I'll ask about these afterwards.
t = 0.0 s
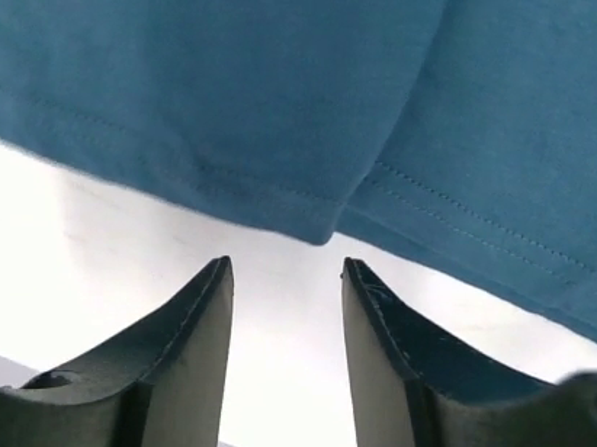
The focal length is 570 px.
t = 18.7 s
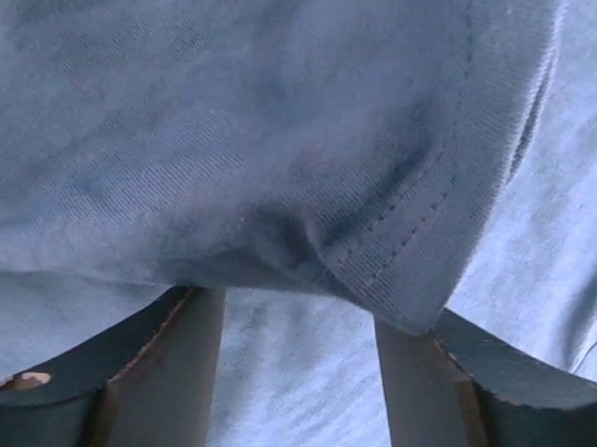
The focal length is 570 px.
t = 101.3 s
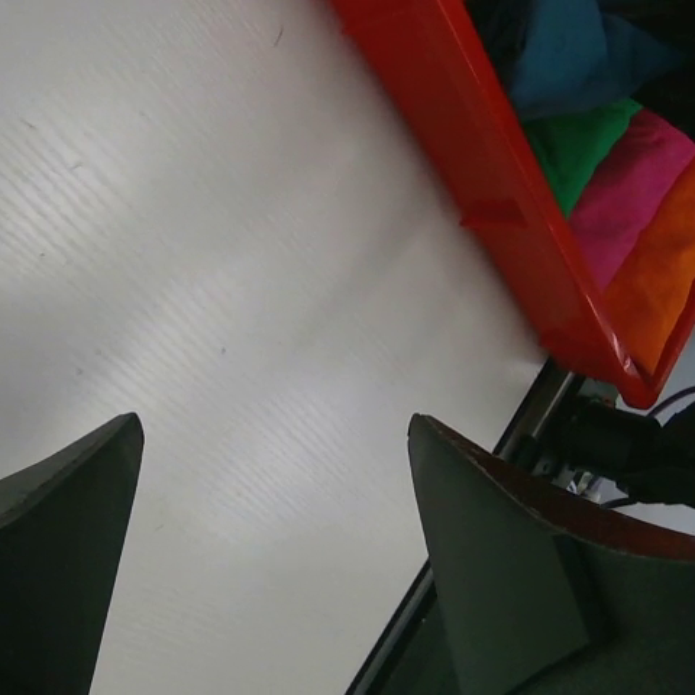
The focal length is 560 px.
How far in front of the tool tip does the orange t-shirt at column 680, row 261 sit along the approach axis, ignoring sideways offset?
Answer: About 25.4cm along the axis.
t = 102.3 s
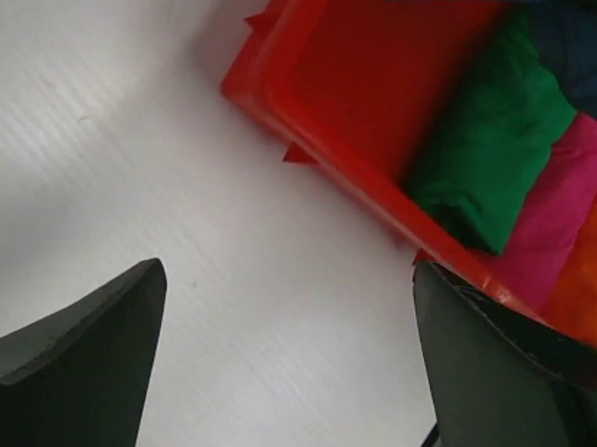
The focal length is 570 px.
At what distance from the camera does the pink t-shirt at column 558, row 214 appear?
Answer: About 45.8cm from the camera.
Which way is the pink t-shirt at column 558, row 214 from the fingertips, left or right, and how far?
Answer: It's 21.8cm to the right.
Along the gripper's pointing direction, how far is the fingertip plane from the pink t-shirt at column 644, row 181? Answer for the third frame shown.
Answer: Close to 27.8cm.
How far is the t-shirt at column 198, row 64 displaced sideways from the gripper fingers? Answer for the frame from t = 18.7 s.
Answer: It's 1.9cm to the left.
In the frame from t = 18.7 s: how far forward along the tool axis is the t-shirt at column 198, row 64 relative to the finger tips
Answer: Around 1.9cm to go.
